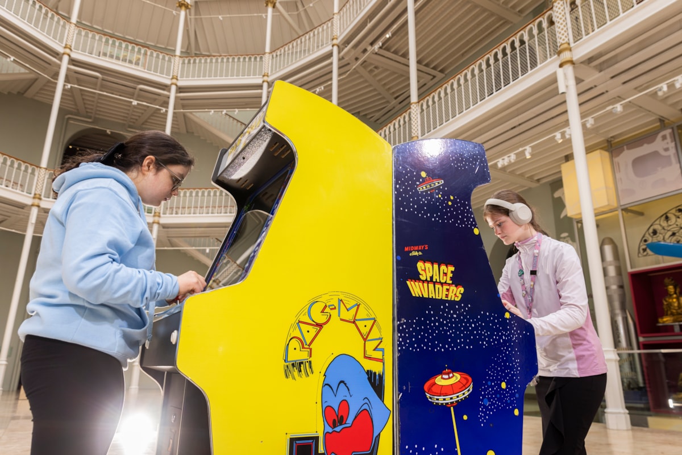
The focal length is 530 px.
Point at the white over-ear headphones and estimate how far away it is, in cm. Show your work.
Pixel: (514, 210)
Endpoints: (488, 199), (532, 218)
Apparent span = sqrt((532 - 488)**2 + (218 - 199)**2) = 48 px
Real span ~ 19.7 cm
Depth = focal length * real span / apparent span = 530 * 19.7 / 48 = 217.5 cm
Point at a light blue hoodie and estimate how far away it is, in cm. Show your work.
Pixel: (96, 265)
Endpoints: (95, 348), (96, 163)
Apparent span = sqrt((96 - 95)**2 + (348 - 163)**2) = 185 px
Real span ~ 55.3 cm
Depth = focal length * real span / apparent span = 530 * 55.3 / 185 = 158.4 cm
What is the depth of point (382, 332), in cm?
202.1
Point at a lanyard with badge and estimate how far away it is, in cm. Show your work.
Pixel: (532, 276)
Endpoints: (528, 318), (537, 232)
Apparent span = sqrt((537 - 528)**2 + (318 - 232)**2) = 86 px
Real span ~ 36.2 cm
Depth = focal length * real span / apparent span = 530 * 36.2 / 86 = 223.1 cm
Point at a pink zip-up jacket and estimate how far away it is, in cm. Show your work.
Pixel: (556, 309)
Endpoints: (529, 238), (582, 376)
Apparent span = sqrt((582 - 529)**2 + (376 - 238)**2) = 148 px
Real span ~ 57.8 cm
Depth = focal length * real span / apparent span = 530 * 57.8 / 148 = 207.0 cm
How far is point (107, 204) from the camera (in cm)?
159.2
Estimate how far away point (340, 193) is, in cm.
206.2
